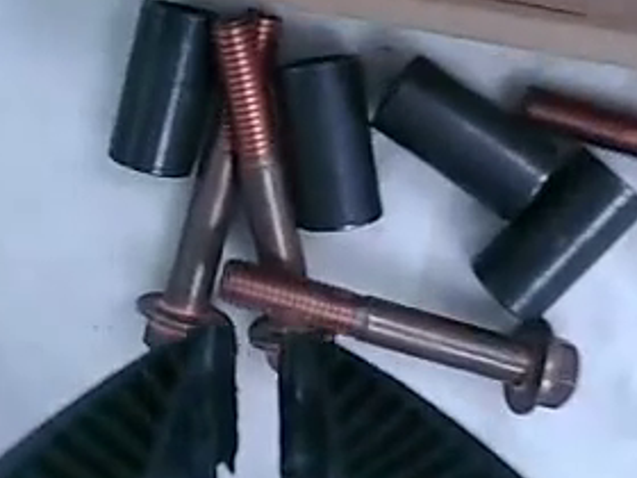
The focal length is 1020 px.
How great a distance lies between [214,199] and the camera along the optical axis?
0.714 feet

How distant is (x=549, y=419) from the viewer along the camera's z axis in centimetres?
22.8

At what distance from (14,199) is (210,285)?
0.050 m

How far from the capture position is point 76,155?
0.755ft

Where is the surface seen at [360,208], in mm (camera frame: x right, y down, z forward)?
(8, -6, 206)

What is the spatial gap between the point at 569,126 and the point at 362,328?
0.194 ft

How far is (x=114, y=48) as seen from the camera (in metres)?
0.224

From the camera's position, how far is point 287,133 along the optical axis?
20.6cm

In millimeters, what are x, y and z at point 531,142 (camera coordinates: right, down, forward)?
(42, -19, 203)

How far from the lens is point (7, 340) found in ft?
0.794

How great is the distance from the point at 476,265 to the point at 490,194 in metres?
0.016

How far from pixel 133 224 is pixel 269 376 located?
4.6 cm

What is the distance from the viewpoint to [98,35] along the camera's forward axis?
8.80 inches

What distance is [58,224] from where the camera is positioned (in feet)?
0.768

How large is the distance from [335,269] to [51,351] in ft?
0.231

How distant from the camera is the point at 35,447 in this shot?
4.14 inches

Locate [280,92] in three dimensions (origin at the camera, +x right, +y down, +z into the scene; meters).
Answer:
(-0.008, -0.029, 0.204)

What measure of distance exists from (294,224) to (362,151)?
0.86 inches
